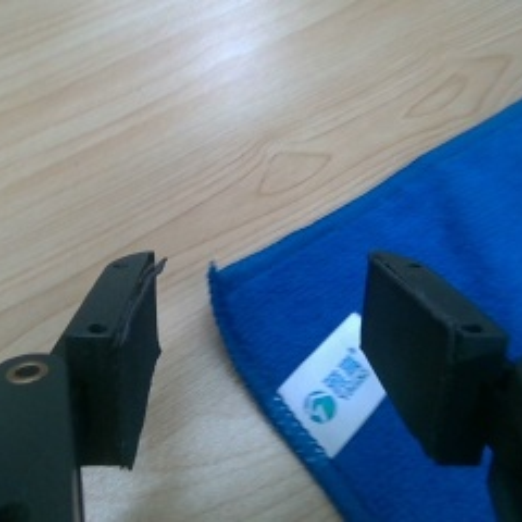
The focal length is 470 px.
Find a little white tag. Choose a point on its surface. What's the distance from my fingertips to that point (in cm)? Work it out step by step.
Where the fingertips would meet: pixel (254, 287), depth ≈ 11.2 cm
Little white tag: pixel (331, 392), depth ≈ 12.6 cm
Ahead = object depth - fingertip depth = 12.6 - 11.2 = 1.4 cm
Right of the fingertips ≈ 2.2 cm
Down from the fingertips ≈ 2.9 cm
Distance = √(ahead² + right² + down²) = √(1.4² + 2.2² + 2.9²) = 3.9 cm
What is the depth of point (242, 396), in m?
0.126
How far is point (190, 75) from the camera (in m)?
0.192
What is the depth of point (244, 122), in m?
0.178
